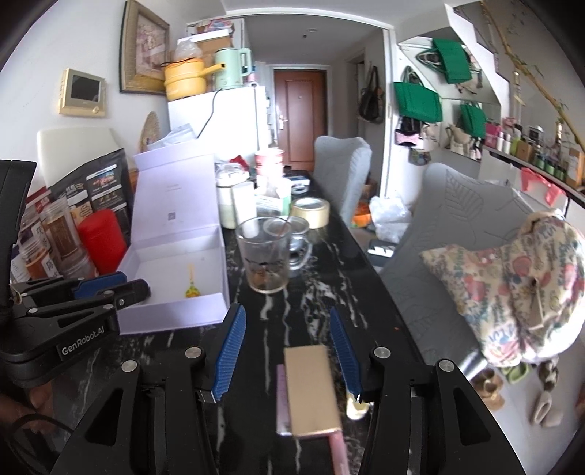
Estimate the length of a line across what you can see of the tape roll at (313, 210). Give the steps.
Physical size ≈ 9.9 cm
Edges: (290, 211), (329, 214)
Size in pixels = √((329 − 290)² + (214 − 211)²) = 39 px
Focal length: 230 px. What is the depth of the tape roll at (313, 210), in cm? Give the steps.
Distance = focal length × physical size ÷ size in pixels = 230 × 9.9 ÷ 39 = 58.4 cm
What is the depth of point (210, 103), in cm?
88.6
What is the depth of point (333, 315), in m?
0.110
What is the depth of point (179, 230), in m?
0.458
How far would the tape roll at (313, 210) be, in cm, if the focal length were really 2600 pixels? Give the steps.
Distance = focal length × physical size ÷ size in pixels = 2600 × 9.9 ÷ 39 = 660.0 cm
